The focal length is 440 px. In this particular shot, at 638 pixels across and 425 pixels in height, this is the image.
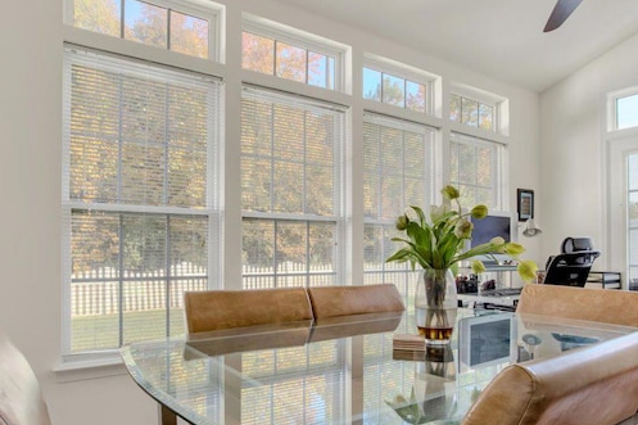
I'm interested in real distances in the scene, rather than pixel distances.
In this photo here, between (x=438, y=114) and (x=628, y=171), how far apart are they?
6.29ft

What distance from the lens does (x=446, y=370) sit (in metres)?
1.39

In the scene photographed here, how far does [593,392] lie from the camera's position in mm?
742

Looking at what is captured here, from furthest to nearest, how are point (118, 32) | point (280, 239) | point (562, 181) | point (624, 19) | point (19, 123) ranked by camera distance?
point (562, 181), point (624, 19), point (280, 239), point (118, 32), point (19, 123)

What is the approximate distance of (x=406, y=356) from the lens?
5.09 feet

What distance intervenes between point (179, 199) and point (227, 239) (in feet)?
1.28

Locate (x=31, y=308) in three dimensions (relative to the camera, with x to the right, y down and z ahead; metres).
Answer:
(-1.45, 0.49, 2.09)

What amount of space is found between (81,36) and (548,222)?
182 inches

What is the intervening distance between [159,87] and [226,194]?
0.75 m

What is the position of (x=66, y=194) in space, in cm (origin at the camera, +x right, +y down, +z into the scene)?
(-136, -10, 226)

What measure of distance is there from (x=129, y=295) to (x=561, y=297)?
7.85 ft

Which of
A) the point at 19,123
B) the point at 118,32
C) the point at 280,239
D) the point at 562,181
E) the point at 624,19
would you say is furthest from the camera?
the point at 562,181

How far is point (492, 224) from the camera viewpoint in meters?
4.19

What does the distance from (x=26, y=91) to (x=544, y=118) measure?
4816 millimetres

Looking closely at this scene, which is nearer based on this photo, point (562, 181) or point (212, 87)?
point (212, 87)

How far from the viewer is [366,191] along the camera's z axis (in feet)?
11.5

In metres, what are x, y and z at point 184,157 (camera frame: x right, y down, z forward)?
(-0.84, -0.34, 2.67)

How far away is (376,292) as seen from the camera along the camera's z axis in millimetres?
2464

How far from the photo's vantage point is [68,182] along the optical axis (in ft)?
7.49

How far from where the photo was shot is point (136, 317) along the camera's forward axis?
2469 mm

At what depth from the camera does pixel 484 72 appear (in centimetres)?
437

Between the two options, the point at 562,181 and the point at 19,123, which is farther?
the point at 562,181
